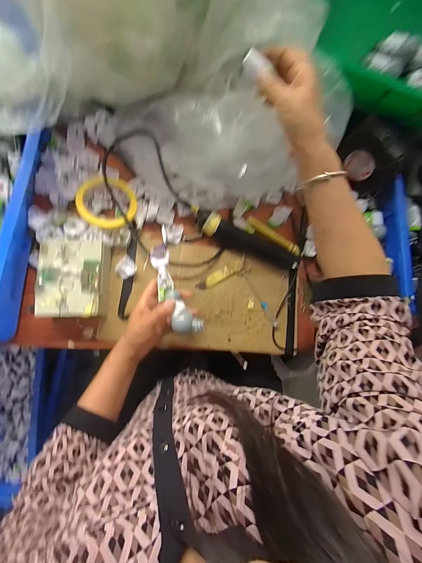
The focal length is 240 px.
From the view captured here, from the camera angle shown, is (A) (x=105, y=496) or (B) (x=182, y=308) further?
(B) (x=182, y=308)

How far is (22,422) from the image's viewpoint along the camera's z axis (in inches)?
24.13

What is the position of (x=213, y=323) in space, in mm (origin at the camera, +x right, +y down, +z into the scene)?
(4, 79, 458)

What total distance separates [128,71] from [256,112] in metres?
0.206

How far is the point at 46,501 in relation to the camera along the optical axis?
0.925 ft

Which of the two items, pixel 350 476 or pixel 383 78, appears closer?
pixel 350 476

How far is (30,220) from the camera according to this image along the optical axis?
1.322 feet

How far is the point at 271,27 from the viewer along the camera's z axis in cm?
30.9

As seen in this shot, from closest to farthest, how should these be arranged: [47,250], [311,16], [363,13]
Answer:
[311,16]
[47,250]
[363,13]

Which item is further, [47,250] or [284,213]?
[284,213]

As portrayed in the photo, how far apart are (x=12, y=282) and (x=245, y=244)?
1.335 ft

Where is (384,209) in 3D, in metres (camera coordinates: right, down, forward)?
(0.369, -0.153, 0.513)

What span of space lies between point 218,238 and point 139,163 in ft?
0.674

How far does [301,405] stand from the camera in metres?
0.235

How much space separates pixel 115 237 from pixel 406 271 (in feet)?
1.778

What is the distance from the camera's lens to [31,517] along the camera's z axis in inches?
10.37

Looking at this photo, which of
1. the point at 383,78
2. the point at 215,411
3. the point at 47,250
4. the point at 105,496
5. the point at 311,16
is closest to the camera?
the point at 105,496

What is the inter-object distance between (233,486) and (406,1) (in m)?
1.078

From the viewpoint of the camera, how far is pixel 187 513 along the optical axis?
18.6cm

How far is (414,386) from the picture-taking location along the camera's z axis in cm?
20.0

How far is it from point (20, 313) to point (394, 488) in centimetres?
50.7

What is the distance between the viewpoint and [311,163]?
29.7cm

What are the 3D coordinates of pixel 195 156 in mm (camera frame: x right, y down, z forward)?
(-26, -214, 417)
